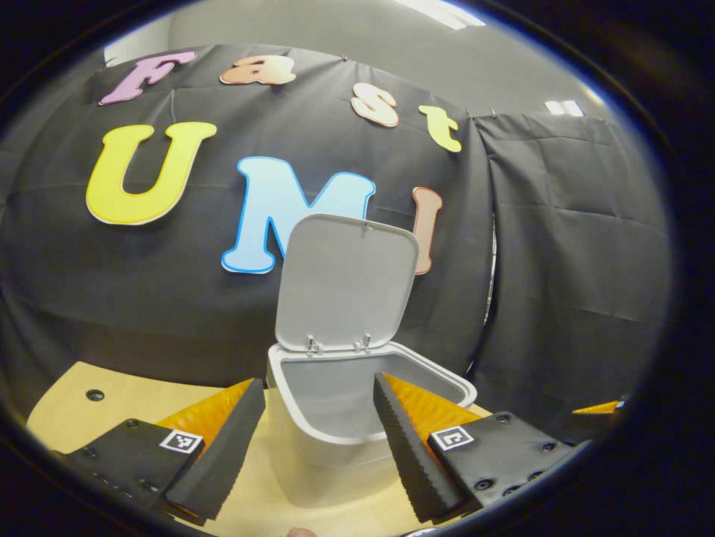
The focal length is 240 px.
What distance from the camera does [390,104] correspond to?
74.7 centimetres

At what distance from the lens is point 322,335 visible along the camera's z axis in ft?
1.140

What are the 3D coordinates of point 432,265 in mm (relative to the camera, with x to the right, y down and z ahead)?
(281, -12, 861)

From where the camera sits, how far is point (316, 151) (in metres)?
0.605

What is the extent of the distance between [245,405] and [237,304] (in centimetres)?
48.9

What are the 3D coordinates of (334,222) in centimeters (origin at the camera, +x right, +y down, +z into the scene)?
(-2.9, -7.0, 31.5)

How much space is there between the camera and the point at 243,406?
94mm

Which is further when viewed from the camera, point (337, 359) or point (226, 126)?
point (226, 126)

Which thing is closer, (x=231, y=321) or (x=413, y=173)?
(x=231, y=321)

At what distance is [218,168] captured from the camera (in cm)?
46.8

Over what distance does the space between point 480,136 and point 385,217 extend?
98.6 centimetres

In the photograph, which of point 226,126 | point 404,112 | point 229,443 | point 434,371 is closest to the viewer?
point 229,443

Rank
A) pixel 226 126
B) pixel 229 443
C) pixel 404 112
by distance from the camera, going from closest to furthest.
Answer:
pixel 229 443 → pixel 226 126 → pixel 404 112

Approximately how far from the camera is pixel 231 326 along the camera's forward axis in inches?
20.39

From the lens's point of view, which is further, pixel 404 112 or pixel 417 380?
pixel 404 112

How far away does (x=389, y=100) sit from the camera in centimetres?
74.5

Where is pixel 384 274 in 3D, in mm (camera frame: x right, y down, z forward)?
(44, 10, 379)

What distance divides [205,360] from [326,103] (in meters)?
0.950

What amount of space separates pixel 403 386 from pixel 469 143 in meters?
1.333

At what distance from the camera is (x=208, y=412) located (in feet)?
0.259

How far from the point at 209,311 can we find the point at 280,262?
0.229 metres

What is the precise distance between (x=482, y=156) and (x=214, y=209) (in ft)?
4.174

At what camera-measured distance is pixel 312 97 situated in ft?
1.873
